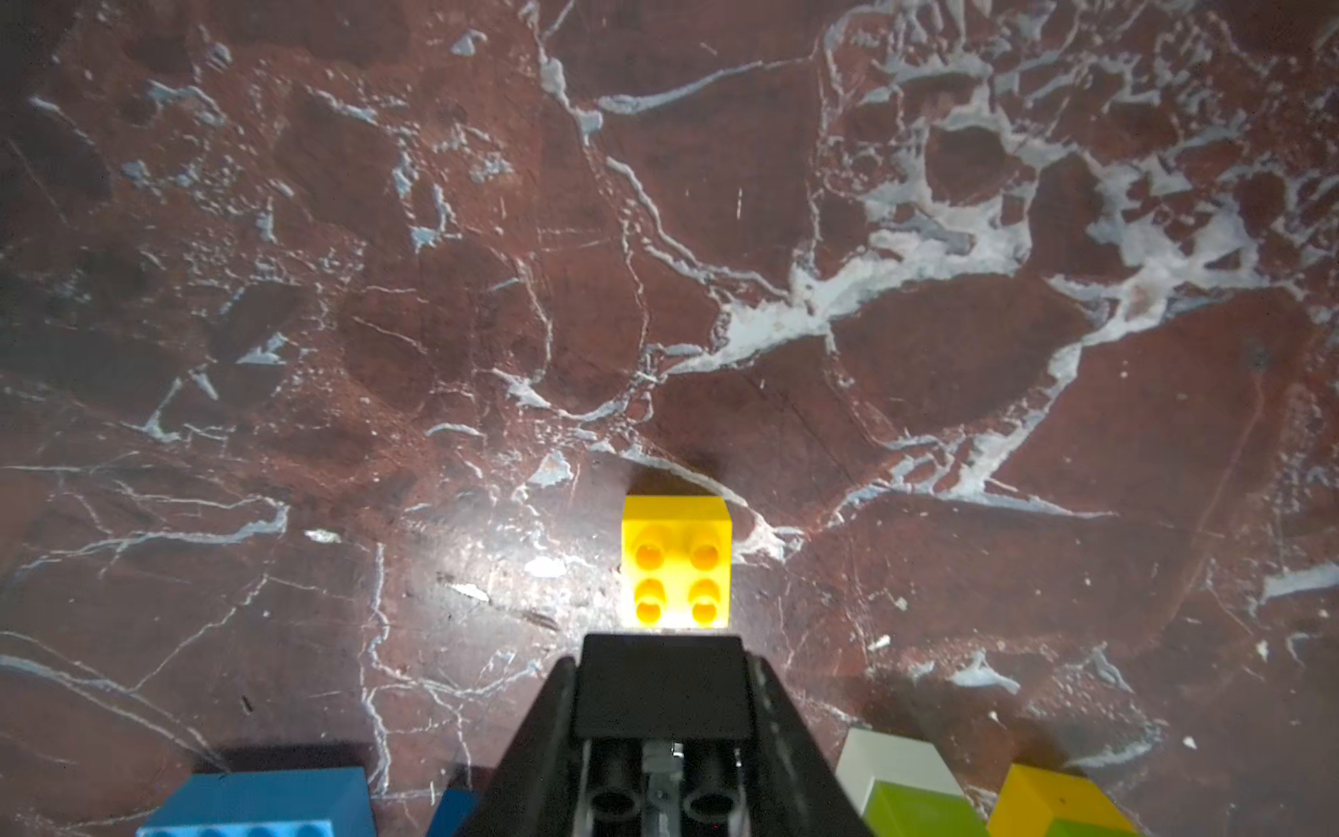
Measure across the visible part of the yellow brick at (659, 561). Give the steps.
Real size: about 3.3 cm
Edges: (621, 561), (731, 562)
Size in pixels = sqrt((731 - 621)^2 + (562 - 561)^2) = 110 px
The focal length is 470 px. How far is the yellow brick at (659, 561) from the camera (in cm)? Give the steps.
Distance from the camera = focal length * real size / size in pixels = 470 * 3.3 / 110 = 14.1 cm
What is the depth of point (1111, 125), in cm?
13.3
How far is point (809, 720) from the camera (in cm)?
17.0
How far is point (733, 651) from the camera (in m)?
0.088
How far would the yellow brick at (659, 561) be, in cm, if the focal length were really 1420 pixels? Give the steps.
Distance from the camera = focal length * real size / size in pixels = 1420 * 3.3 / 110 = 42.6 cm
